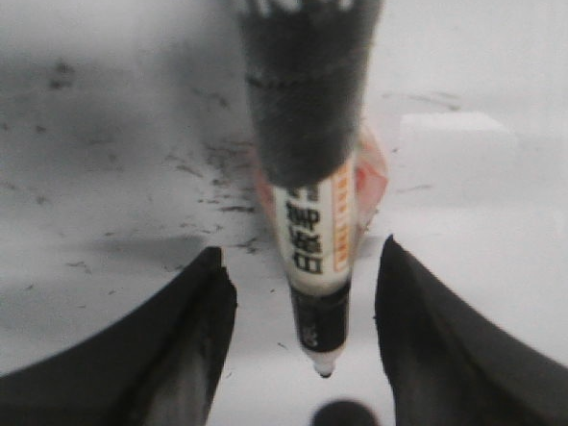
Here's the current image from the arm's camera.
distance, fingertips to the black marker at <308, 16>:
7.9 centimeters.
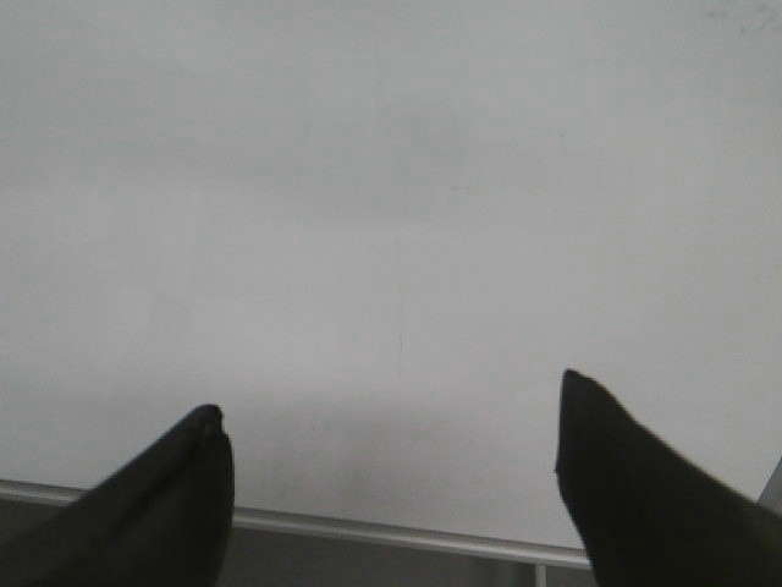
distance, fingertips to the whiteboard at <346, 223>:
19.7 centimeters.
